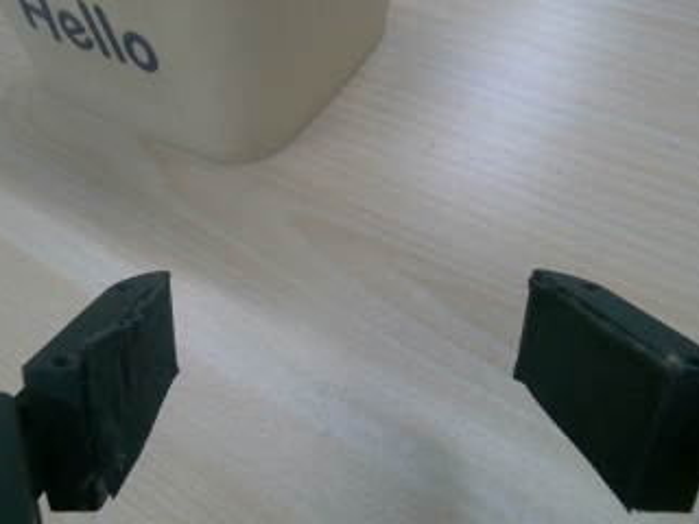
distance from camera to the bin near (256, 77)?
Looks like 16.7 centimeters.

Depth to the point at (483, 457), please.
Roughly 13.7 centimeters from the viewpoint.

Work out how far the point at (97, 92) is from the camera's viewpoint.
Roughly 19.5 centimeters from the viewpoint.

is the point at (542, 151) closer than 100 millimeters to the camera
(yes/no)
No.

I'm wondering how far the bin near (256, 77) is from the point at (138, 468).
I get 13.3 centimeters.

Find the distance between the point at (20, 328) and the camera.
Somewhere near 14.8 centimeters.

